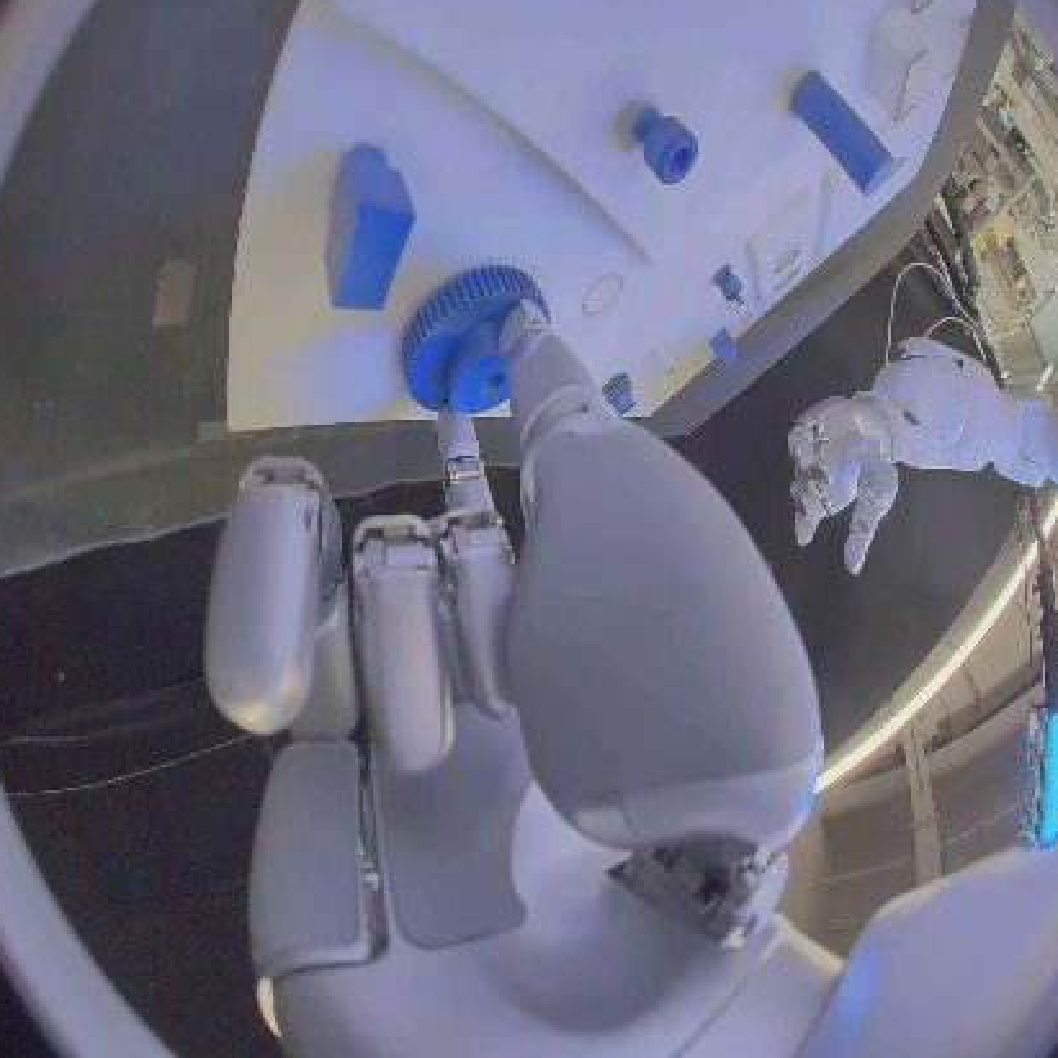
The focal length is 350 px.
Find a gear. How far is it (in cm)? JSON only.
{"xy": [472, 338], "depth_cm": 11.6}
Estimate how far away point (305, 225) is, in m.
0.06
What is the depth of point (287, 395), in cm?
10.4
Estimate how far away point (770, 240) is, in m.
0.17
